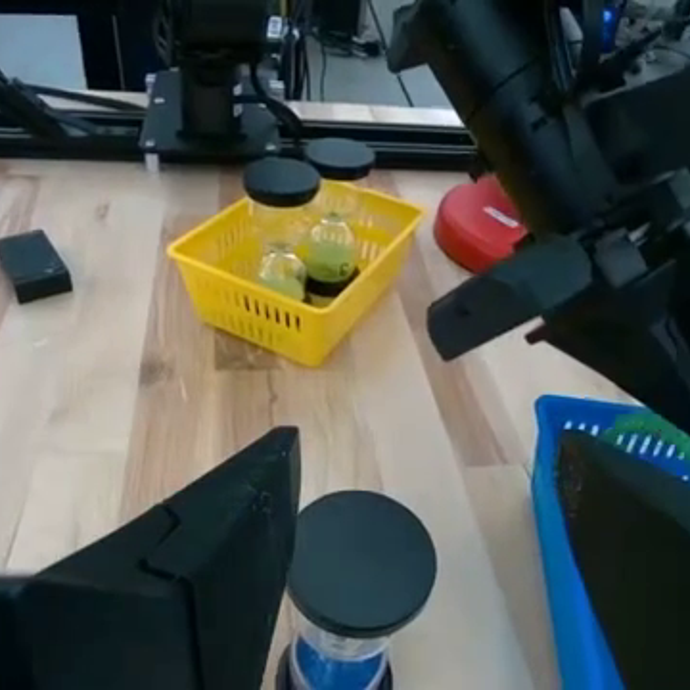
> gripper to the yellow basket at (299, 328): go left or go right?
left
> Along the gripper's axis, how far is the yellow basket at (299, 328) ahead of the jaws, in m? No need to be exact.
0.25
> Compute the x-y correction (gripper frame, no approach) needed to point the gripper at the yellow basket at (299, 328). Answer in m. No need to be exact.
0.05 left, then 0.06 down
